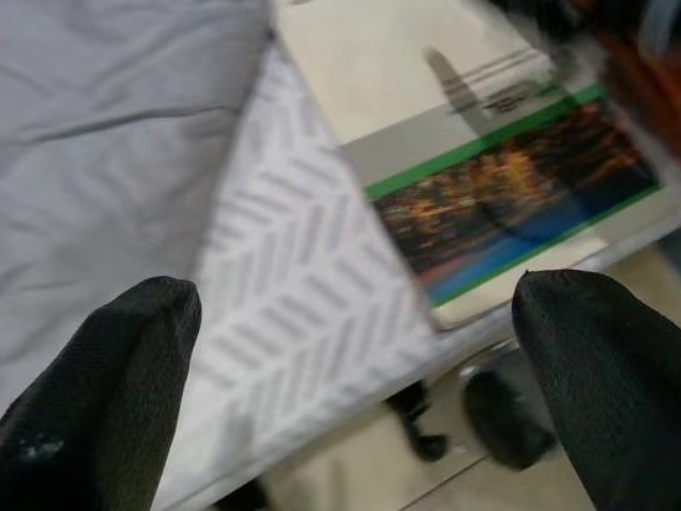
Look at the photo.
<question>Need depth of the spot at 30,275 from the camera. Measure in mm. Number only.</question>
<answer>246</answer>
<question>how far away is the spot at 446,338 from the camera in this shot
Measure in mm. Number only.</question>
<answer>318</answer>
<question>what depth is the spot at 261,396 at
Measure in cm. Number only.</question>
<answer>28</answer>
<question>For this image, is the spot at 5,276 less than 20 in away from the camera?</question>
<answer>yes</answer>
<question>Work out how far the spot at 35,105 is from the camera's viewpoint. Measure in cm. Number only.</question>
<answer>27</answer>
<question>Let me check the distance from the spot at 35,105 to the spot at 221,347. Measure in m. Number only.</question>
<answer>0.17</answer>
